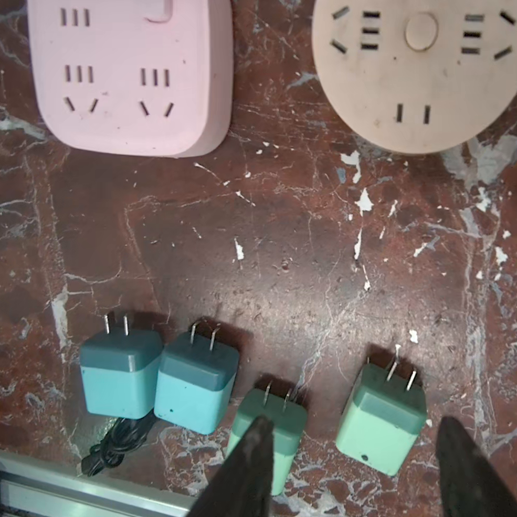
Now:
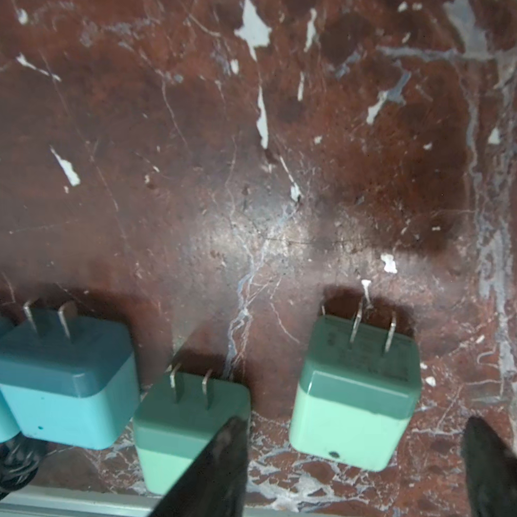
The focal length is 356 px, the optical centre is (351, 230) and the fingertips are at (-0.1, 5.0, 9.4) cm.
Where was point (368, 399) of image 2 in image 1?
[394, 416]
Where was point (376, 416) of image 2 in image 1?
[397, 429]
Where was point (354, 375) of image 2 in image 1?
[388, 398]
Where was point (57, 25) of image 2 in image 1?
[264, 182]
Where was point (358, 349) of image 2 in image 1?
[391, 385]
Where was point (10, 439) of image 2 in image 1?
[140, 418]
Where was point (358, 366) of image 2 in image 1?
[390, 394]
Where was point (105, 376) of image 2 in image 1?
[226, 380]
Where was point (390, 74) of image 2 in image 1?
[429, 235]
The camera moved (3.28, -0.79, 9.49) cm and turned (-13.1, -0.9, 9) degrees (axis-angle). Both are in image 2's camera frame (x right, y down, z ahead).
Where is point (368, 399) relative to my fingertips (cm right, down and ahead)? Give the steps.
In image 1: (394, 416)
Lens distortion: small, but non-square pixels can throw off triangulation
Depth by eye ~ 12.0 cm
Right of the camera ~ 0.6 cm
Down from the camera ~ 5.3 cm
From the fingertips = (right, down, depth) - fingertips = (0.6, 5.3, 12.0) - (-0.1, 5.0, 9.4) = (0.7, 0.3, 2.6) cm
Between the fingers? no
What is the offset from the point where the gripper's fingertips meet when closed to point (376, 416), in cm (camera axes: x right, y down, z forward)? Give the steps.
In image 1: (397, 429)
Lens distortion: small
With the camera's turn undone = (397, 429) rotated by (13.1, 0.9, -9) degrees = (420, 325)
Shift in y = 325 - 416 = -91 px
Pixels from centre = 325 - 230 = 95 px
Depth = (focal length * move down - pixels from centre * move ahead) / shift = (356 * (-0.79) - 95 * 9.49) / (-91) = (-281.24 - 901.55) / (-91) = -1182.79 / (-91) = 13.0 cm
Right of the camera ~ 0.9 cm
Down from the camera ~ 6.4 cm
From the fingertips = (right, down, depth) - fingertips = (0.9, 6.4, 13.0) - (-0.1, 5.0, 9.4) = (1.0, 1.4, 3.6) cm
Between the fingers? no
